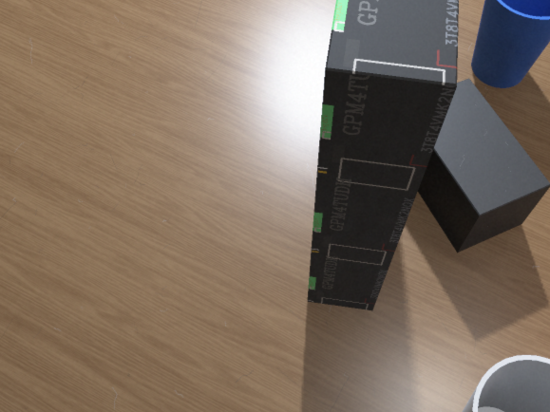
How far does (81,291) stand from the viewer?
0.487m

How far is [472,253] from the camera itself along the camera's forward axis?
0.494 meters

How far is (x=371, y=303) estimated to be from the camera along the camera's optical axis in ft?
1.498

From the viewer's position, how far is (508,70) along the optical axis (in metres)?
0.557

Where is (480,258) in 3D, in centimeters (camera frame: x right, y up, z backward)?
(17.7, -4.5, -49.2)

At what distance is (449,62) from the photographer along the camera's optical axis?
0.238 metres

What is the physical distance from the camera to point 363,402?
43.6cm

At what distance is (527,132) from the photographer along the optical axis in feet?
1.824

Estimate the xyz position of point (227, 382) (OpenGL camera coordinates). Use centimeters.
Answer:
(-3.6, -13.5, -44.7)

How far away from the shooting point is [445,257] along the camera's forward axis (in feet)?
1.618

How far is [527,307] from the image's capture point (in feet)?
1.541
